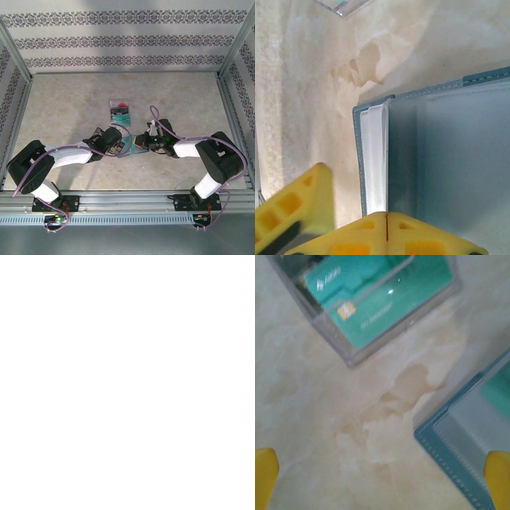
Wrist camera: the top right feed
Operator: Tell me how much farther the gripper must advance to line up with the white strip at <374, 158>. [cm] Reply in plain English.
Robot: In the pointing direction, the distance still to close between the jaws and the white strip at <374, 158> is 6.5 cm.
